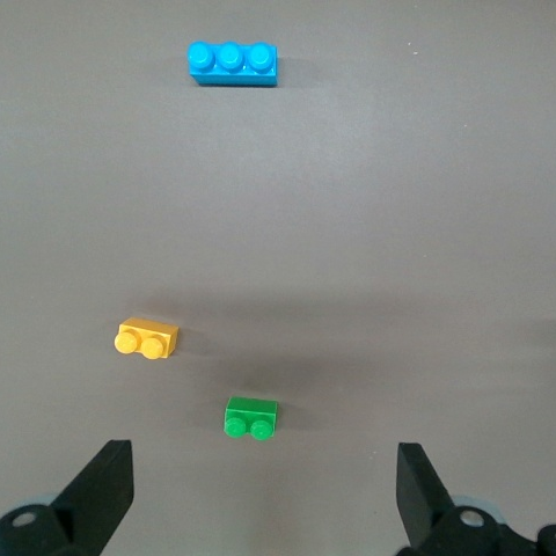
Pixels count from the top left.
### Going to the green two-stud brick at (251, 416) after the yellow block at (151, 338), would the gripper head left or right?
Right.

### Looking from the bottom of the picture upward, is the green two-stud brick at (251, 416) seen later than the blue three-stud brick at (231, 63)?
No.

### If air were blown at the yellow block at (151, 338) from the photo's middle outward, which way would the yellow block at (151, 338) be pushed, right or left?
Left.

